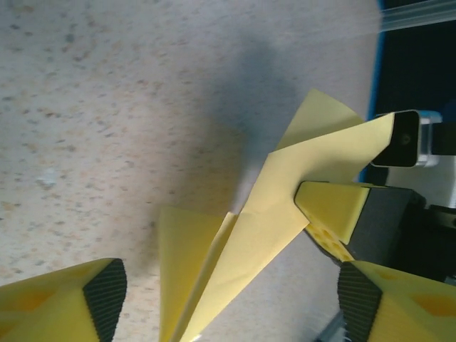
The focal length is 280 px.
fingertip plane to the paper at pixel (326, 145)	9.7 centimeters
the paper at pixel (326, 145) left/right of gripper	right
